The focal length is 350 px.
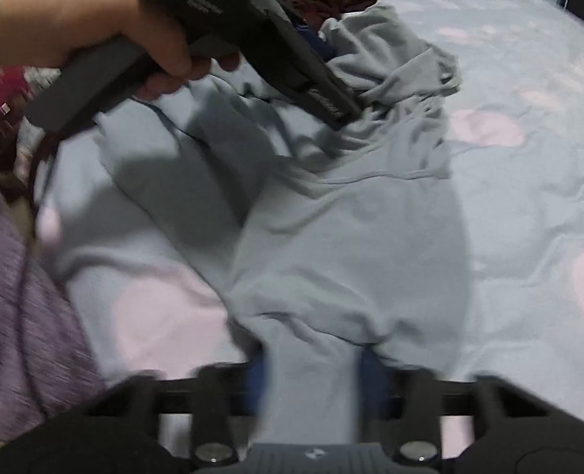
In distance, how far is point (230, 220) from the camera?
0.23m

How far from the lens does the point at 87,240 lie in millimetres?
235

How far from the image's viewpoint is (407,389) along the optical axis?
0.252 feet

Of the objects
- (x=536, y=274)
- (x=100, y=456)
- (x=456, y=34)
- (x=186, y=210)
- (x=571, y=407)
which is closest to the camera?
(x=100, y=456)

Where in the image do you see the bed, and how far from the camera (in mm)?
(556,164), 240 mm

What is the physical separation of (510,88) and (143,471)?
0.45 m

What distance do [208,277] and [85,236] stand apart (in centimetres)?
12.2

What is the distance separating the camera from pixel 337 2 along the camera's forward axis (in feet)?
1.47

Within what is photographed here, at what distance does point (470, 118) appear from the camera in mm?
282

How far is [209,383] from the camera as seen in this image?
3.22 inches

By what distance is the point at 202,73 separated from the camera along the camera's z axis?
7.34 inches

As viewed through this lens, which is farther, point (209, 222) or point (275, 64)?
point (209, 222)

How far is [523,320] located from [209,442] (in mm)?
180

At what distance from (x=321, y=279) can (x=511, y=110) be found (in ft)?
0.96

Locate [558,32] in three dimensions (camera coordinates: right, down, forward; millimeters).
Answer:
(628, -527, 554)

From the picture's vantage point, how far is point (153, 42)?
14.3 cm

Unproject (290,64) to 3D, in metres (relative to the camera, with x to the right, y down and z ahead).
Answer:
(-0.002, -0.089, 0.164)

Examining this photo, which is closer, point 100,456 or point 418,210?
point 100,456
